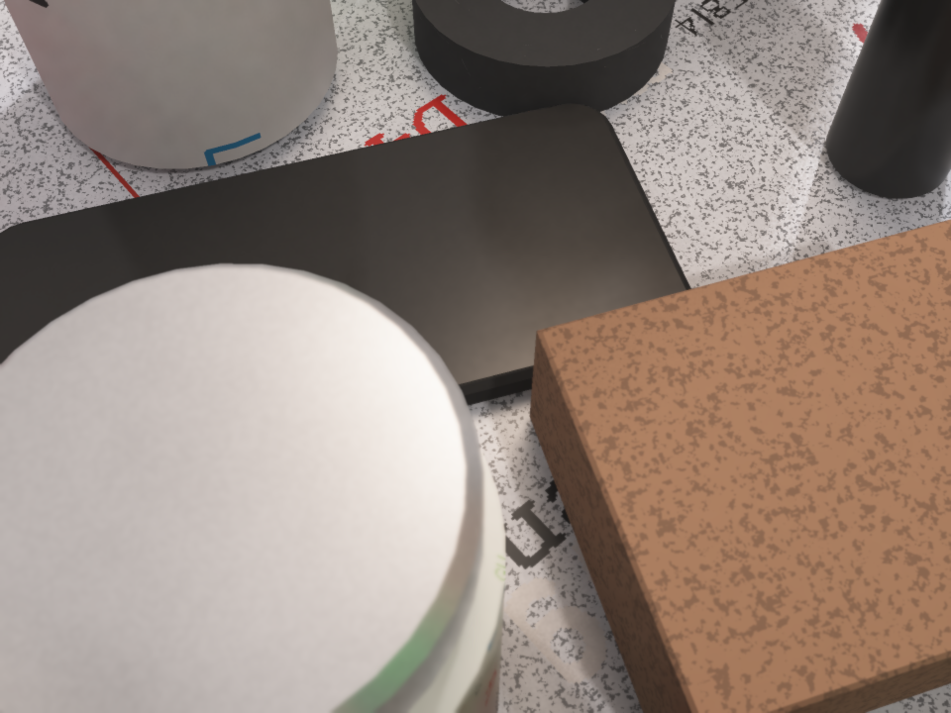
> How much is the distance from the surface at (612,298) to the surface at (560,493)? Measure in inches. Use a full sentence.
As the crow flies, the surface at (612,298) to the surface at (560,493) is 1.8 in.
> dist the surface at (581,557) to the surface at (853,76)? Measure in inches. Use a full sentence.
The surface at (581,557) and the surface at (853,76) sit about 5.2 in from each other.
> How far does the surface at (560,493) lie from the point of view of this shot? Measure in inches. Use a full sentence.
The surface at (560,493) appears at a camera distance of 8.6 in.
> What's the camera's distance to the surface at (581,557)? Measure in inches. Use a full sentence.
The range from the camera to the surface at (581,557) is 8.4 in.
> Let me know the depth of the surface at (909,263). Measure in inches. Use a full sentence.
The image puts the surface at (909,263) at a depth of 8.1 in.
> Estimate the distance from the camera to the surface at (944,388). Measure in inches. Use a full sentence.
The surface at (944,388) appears at a camera distance of 7.6 in.
